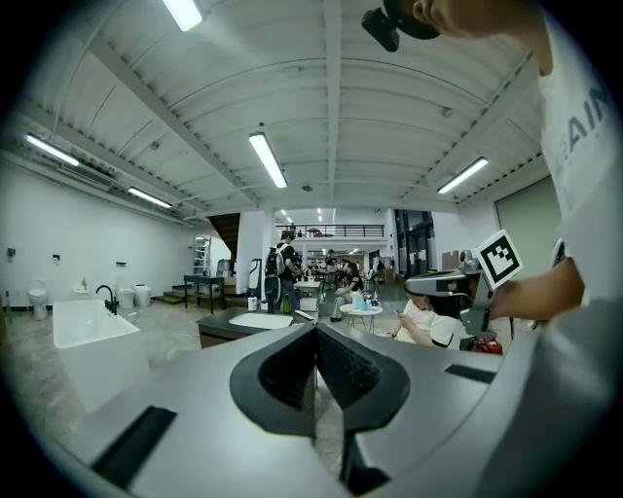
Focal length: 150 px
> Would you say the vanity at (256, 320) sits under 6 ft away from the camera?
yes
> Would you say the spot at pixel (207, 237) sits under 7 ft away from the camera?
no
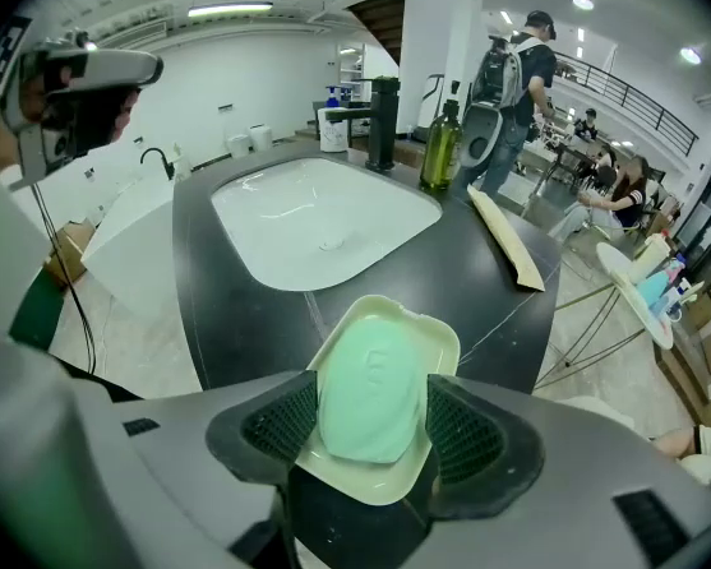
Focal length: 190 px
> Would you say the pale dish at (435, 332) sits under 0.8 ft away from the camera?
yes
> Would you say the spot at pixel (424, 356) sits under 0.6 ft away from the camera?
yes
